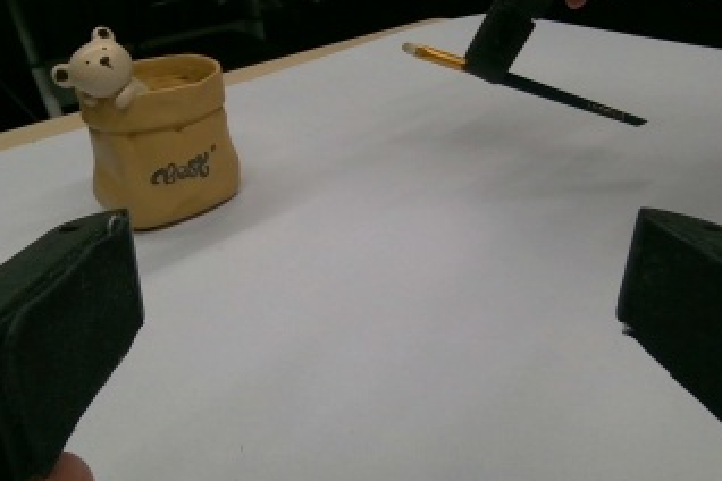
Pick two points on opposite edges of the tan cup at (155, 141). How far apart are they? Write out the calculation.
Actual size ≈ 7.0 cm
Endpoints: (93, 154), (224, 128)
Size in pixels = √((224 − 93)² + (154 − 128)²) = 134 px
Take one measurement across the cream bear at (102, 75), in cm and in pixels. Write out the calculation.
Actual size ≈ 3.0 cm
Endpoints: (81, 96), (127, 53)
Size in pixels = √((127 − 81)² + (96 − 53)²) = 63 px
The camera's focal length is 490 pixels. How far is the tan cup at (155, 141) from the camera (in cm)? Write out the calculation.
Distance from the camera = focal length × actual size / size in pixels = 490 × 7.0 / 134 = 25.6 cm
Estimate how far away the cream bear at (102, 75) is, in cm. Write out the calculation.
Distance from the camera = focal length × actual size / size in pixels = 490 × 3.0 / 63 = 23.3 cm
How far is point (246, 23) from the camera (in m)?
1.797
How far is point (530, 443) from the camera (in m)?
0.168
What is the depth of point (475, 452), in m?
0.166
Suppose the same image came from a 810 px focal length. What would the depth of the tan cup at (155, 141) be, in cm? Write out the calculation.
Distance from the camera = focal length × actual size / size in pixels = 810 × 7.0 / 134 = 42.3 cm
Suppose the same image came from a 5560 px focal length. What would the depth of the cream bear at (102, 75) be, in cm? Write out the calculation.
Distance from the camera = focal length × actual size / size in pixels = 5560 × 3.0 / 63 = 264.8 cm
